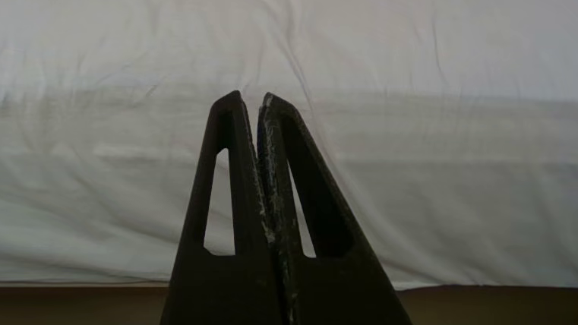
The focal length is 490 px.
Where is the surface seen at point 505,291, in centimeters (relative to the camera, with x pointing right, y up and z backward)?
(22.8, -13.7, -57.2)

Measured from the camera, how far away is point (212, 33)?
0.421 metres

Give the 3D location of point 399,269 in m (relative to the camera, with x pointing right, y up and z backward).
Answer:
(0.108, -0.107, -0.521)

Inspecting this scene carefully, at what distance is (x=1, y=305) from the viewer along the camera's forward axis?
710mm

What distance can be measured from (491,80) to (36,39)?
15.76 inches

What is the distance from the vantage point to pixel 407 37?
0.449 meters

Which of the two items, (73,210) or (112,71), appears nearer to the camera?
(112,71)

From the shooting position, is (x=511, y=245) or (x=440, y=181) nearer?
(x=440, y=181)

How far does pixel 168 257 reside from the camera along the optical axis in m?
0.481

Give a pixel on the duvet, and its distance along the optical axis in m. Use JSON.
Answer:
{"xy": [187, 6], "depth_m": 0.442}

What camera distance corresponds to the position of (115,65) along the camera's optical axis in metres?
0.398

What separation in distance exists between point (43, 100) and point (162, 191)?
0.130 metres

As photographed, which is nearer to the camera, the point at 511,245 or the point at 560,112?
the point at 560,112

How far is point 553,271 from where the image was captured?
0.540 metres

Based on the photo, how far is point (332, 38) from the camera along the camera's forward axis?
43.7cm

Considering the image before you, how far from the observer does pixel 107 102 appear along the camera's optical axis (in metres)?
0.398

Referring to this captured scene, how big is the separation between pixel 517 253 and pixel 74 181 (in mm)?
433

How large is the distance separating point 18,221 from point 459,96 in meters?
0.414
